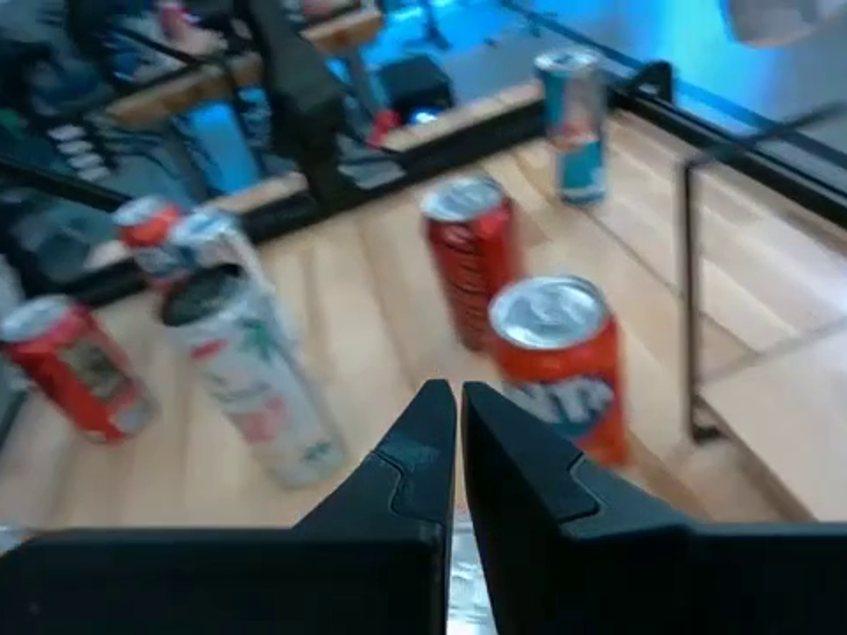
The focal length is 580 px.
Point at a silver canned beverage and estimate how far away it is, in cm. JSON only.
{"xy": [214, 314], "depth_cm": 30.5}
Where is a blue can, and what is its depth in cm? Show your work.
Position in the image: (570, 71)
Opposite edges: (566, 50), (591, 201)
Apparent size = √((591 - 566)² + (201 - 50)²) = 153 px
Physical size ≈ 13.7 cm
Depth = focal length × physical size / apparent size = 580 × 13.7 / 153 = 51.9 cm
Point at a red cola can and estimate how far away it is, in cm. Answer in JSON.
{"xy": [470, 205], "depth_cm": 37.5}
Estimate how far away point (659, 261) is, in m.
0.464
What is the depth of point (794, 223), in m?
0.451
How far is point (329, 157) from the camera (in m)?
0.661
